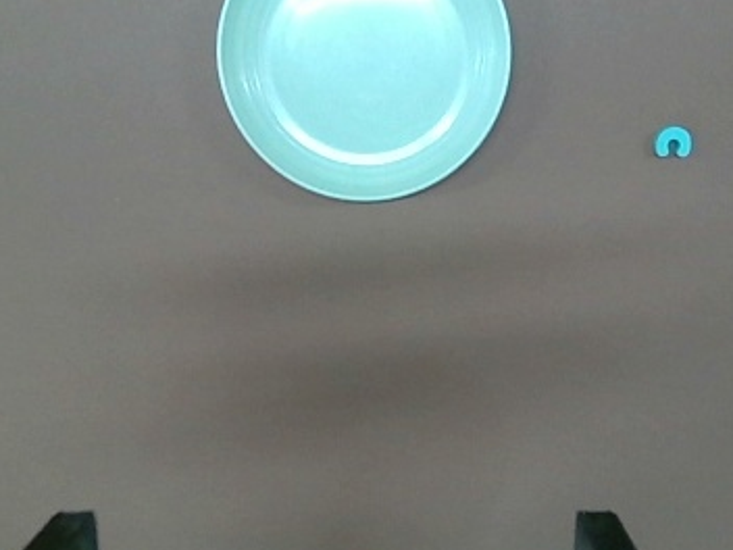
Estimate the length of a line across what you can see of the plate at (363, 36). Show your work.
Real size ≈ 19.6 cm
Edge pixels: (217, 52), (509, 52)
Size in the image = 509 - 217 = 292 px
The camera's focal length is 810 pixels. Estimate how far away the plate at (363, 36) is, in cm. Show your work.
Distance = focal length · real size / size in the image = 810 · 19.6 / 292 = 54.4 cm
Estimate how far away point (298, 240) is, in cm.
59.1
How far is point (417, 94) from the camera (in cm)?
56.3
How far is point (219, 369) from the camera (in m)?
0.611
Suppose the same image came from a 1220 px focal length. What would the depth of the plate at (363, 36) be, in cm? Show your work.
Distance = focal length · real size / size in the image = 1220 · 19.6 / 292 = 81.9 cm
